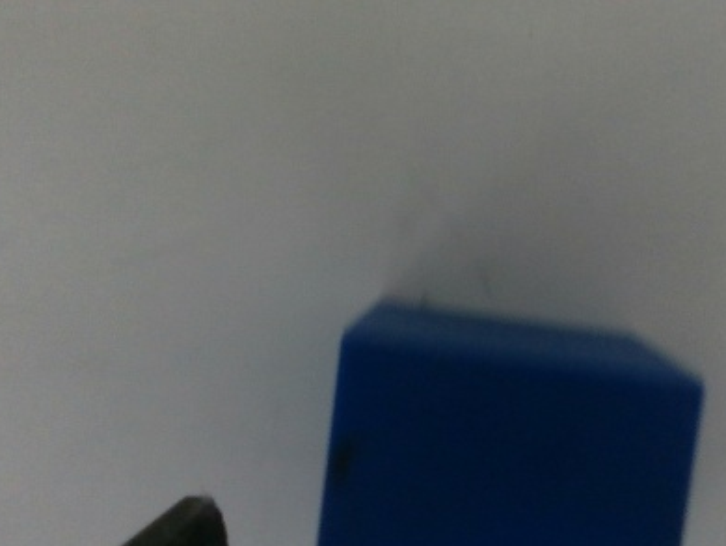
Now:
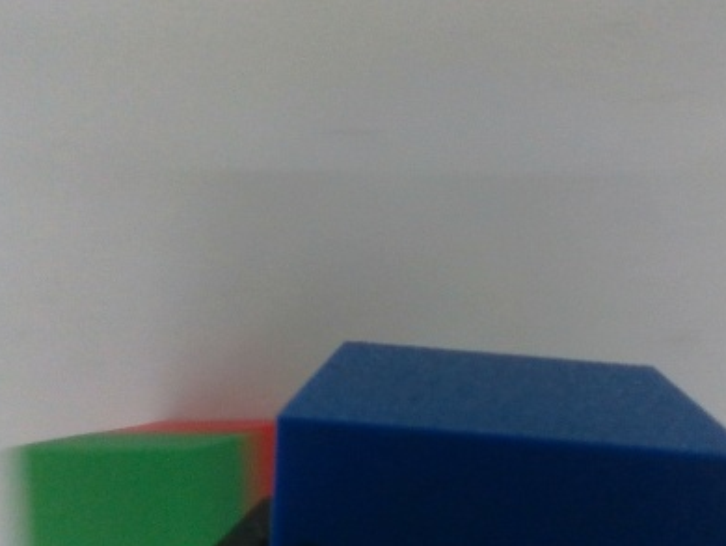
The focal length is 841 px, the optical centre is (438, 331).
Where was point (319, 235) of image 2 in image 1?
out of view
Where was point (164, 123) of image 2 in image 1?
out of view
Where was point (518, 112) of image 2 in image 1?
out of view
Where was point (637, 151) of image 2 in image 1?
out of view
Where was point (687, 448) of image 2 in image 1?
on the gripper
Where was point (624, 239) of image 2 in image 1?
out of view
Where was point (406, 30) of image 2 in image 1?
out of view
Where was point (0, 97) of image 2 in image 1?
out of view
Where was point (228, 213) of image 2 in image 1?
out of view
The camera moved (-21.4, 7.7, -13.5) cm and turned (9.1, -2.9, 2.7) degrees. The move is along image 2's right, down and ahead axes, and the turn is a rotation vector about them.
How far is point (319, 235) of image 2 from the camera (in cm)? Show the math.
Match in image 1: out of view, so can't triangulate
Estimated depth ≈ 31.7 cm
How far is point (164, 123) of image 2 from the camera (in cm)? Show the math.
Match in image 1: out of view, so can't triangulate
Estimated depth ≈ 31.8 cm
